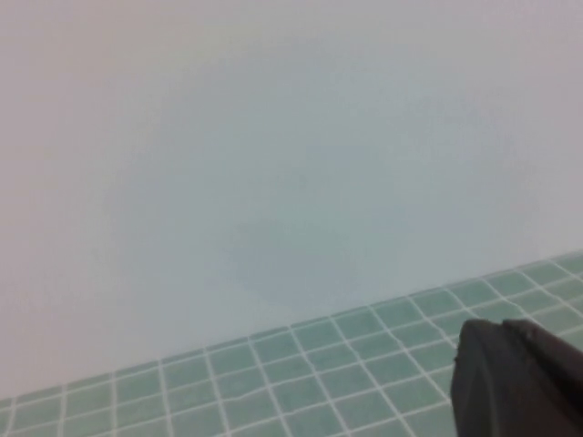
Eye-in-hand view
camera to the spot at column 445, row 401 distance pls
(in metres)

It's 0.493 meters away.

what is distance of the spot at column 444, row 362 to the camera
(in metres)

Estimated at 0.542 meters.

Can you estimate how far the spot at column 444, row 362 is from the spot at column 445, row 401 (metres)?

Looks like 0.055 meters.

